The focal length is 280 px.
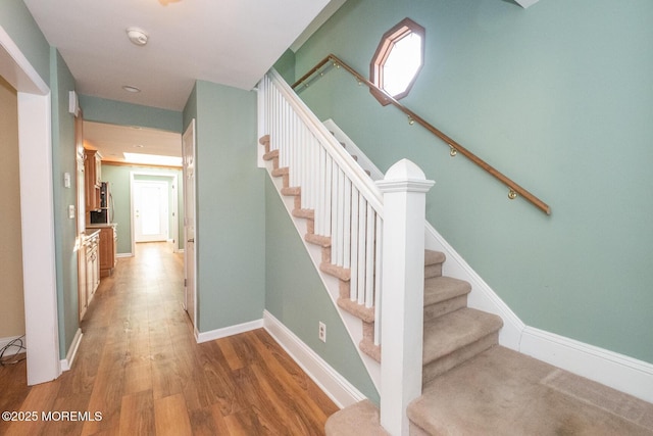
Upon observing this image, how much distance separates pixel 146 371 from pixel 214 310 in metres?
0.68

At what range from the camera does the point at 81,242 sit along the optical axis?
2711 mm

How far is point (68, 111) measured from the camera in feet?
7.49

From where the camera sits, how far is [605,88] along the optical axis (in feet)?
4.67

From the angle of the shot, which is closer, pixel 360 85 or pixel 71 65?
pixel 71 65

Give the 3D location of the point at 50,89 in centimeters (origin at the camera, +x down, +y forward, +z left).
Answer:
(-91, 198, 196)

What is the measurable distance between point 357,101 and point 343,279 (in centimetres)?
211

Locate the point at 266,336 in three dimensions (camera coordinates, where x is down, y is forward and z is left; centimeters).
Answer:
(115, 271, 58)

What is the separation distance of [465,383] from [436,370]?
0.15 meters

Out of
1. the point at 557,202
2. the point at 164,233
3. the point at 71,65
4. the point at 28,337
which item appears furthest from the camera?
the point at 164,233

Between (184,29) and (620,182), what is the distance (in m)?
2.64

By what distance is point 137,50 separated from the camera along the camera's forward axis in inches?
80.4

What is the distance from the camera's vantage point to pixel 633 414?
1228mm

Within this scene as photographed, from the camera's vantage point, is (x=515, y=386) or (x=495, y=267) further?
(x=495, y=267)

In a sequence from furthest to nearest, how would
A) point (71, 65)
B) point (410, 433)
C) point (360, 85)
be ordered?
1. point (360, 85)
2. point (71, 65)
3. point (410, 433)

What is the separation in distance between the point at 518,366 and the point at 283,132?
2.35m

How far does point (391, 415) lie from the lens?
1.32 m

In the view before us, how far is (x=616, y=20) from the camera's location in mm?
1397

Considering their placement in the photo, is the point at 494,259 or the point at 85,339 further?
the point at 85,339

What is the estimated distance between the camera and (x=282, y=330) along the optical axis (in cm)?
251

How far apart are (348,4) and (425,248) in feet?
9.43

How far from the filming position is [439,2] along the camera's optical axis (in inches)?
87.4

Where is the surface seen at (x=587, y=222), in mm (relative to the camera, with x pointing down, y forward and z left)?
(22, 1493, -1397)
